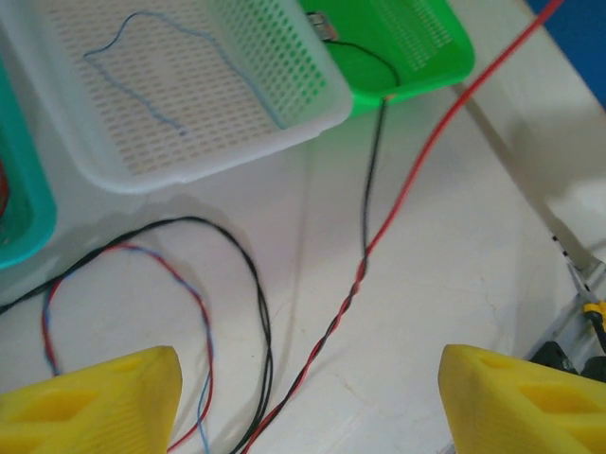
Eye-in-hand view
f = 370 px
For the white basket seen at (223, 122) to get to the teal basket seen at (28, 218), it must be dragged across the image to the left.
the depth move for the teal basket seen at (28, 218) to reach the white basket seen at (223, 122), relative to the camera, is farther
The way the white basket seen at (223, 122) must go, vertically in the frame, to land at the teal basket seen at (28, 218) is down.
